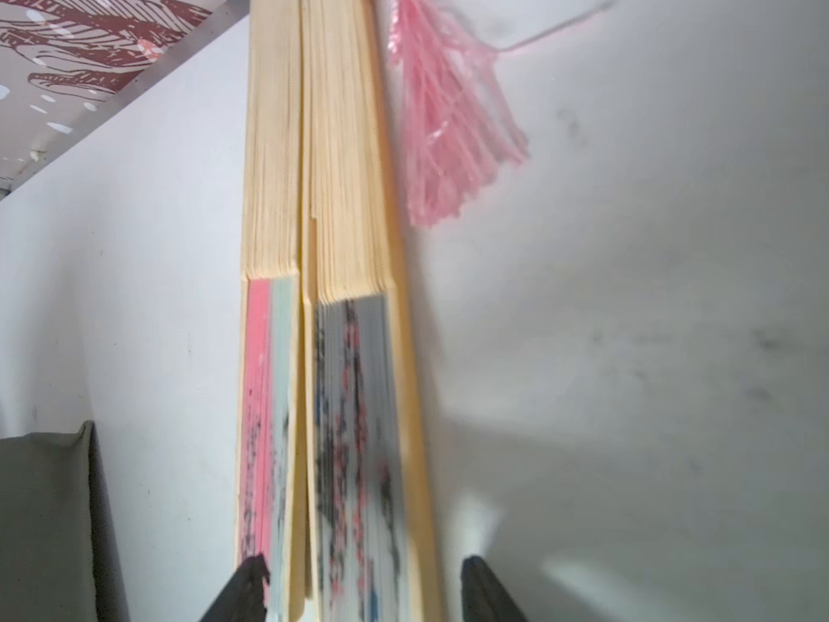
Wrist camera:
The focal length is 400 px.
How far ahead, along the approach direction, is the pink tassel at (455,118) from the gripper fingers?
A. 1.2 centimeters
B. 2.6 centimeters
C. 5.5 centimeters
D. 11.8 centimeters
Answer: C.
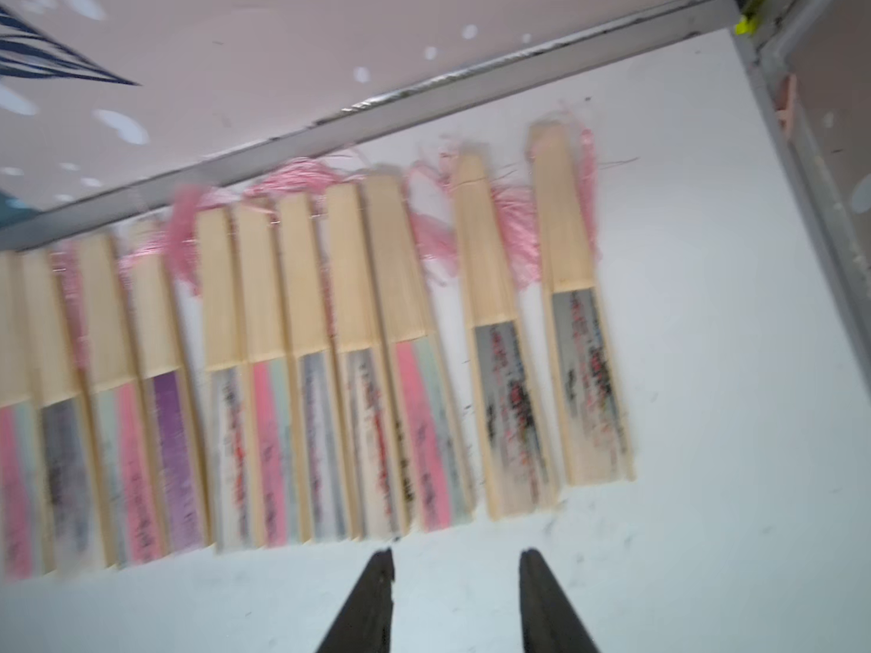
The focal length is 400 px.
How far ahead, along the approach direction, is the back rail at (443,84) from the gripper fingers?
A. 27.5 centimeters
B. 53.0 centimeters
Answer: A.
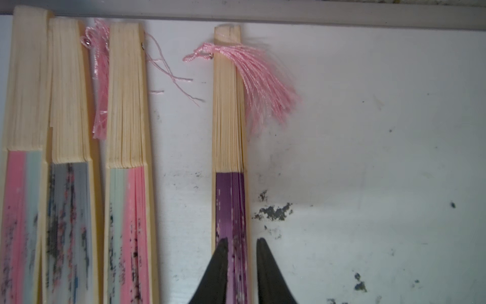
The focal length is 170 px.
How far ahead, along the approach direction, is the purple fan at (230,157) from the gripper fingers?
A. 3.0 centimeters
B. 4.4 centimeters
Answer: B.
